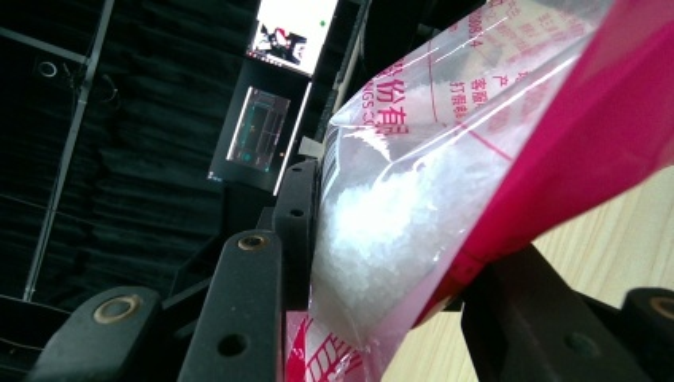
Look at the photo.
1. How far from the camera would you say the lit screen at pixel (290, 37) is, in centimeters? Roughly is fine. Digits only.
167
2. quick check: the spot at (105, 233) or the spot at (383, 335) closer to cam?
spot at (383, 335)
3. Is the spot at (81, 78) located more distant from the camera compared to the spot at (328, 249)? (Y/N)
Y
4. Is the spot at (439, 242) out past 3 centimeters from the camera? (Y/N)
Y
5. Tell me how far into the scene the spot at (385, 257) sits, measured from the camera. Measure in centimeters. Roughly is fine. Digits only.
7
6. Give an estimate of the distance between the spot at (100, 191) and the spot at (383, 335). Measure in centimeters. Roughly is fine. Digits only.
243
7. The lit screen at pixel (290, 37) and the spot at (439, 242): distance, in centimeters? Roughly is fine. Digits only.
179
